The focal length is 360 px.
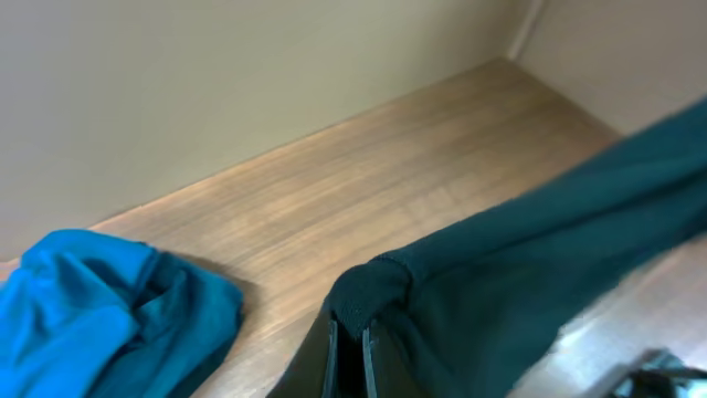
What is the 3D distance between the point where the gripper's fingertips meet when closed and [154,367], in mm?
510

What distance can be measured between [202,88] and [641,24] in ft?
3.040

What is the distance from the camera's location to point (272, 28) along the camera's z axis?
2.028ft

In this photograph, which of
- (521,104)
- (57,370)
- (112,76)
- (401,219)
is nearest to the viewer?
(57,370)

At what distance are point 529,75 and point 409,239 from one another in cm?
65.8

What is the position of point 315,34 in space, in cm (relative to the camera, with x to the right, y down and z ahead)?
(-7.4, -31.1, 67.4)

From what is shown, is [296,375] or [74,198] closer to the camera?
[296,375]

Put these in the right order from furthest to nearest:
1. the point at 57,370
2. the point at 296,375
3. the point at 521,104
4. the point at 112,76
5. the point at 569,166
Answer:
the point at 521,104, the point at 569,166, the point at 112,76, the point at 57,370, the point at 296,375

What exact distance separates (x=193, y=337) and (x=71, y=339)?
0.475 ft

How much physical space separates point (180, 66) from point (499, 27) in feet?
2.667

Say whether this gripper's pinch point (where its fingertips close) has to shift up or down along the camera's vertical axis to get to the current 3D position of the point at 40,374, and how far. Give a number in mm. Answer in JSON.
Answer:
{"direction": "down", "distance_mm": 171}

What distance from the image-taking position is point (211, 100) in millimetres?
655

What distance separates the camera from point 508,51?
1.062m

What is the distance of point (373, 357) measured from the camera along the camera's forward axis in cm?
6.7

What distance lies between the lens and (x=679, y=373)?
0.417m

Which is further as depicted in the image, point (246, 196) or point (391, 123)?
point (391, 123)

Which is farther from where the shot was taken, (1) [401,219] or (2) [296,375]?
(1) [401,219]

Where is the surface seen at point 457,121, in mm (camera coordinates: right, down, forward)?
(260, -198, 901)

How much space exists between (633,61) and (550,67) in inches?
7.97

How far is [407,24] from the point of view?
77.8 cm

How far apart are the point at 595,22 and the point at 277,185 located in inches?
33.17

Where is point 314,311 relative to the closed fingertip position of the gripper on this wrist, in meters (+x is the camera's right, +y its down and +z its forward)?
(-0.069, 0.159, 0.525)

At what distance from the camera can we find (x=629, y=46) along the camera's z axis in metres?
0.810

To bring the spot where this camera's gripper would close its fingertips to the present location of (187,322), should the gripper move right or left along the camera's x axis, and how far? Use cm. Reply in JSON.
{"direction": "left", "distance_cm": 24.7}

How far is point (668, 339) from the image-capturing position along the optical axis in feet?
1.944

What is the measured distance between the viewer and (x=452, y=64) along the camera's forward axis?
3.174 feet

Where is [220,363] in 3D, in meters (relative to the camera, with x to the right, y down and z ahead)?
(-0.212, 0.259, 0.564)
